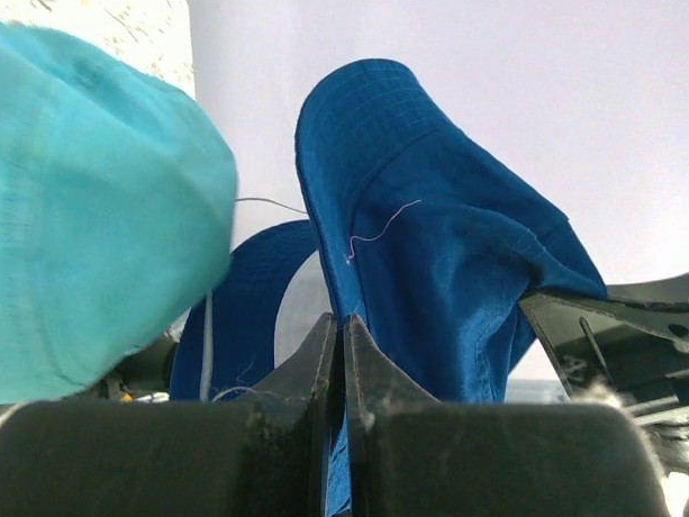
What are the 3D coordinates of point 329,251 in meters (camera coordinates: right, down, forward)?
(-0.005, -0.002, 0.152)

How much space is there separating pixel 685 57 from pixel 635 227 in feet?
0.822

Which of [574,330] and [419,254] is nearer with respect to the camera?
[419,254]

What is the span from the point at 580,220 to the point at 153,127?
0.712 meters

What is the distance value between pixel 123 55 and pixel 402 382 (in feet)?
1.818

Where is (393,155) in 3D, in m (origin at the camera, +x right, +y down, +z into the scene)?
(0.023, -0.049, 0.208)

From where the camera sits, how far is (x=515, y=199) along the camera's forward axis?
233 millimetres

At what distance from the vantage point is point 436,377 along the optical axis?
7.62 inches

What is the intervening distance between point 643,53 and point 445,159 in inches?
23.87

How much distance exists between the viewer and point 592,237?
2.343 ft

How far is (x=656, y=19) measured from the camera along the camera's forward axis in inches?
24.11

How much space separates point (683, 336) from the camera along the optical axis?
216 mm

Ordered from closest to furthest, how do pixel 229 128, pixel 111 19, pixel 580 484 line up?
pixel 580 484 < pixel 111 19 < pixel 229 128

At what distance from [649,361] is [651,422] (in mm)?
35

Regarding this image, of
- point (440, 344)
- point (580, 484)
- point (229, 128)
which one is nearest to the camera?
point (580, 484)

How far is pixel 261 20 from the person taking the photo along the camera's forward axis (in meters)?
0.683

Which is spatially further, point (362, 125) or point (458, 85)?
point (458, 85)

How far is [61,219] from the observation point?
0.460ft

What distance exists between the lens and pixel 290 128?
0.728m

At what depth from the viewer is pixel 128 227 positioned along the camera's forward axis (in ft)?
0.510

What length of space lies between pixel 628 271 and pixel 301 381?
0.802 meters

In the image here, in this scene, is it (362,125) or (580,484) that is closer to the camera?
(580,484)

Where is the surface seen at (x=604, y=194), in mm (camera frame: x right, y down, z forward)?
(416, -102, 692)
